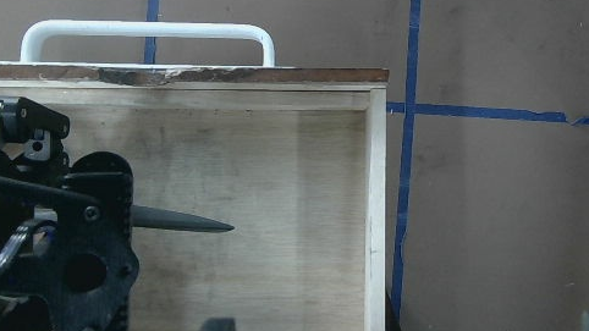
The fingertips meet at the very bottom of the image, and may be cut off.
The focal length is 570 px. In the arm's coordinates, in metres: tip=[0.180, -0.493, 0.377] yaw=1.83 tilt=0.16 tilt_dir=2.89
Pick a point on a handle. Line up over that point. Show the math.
Handle: pixel (44, 29)
Going straight down, the gripper lands at: (356, 211)
Offset right in the picture ~ -0.206 m
Offset up in the picture ~ 0.130 m
Picture right, in the arm's axes = (cos(yaw), sin(yaw)) = (cos(1.83), sin(1.83)) = (-0.256, 0.967)
Picture up, in the arm's axes = (-sin(yaw), cos(yaw)) = (-0.967, -0.256)
Move = offset right * picture right + offset up * picture up = -0.206 * (-0.256, 0.967) + 0.130 * (-0.967, -0.256) = (-0.073, -0.232) m
Target = tip + move = (0.180, -0.493) + (-0.073, -0.232) = (0.107, -0.725) m
Distance to move = sqrt((-0.073)**2 + (-0.232)**2) = 0.243 m
Lined up already (within 0.02 m)? 0.243 >= 0.02, so no
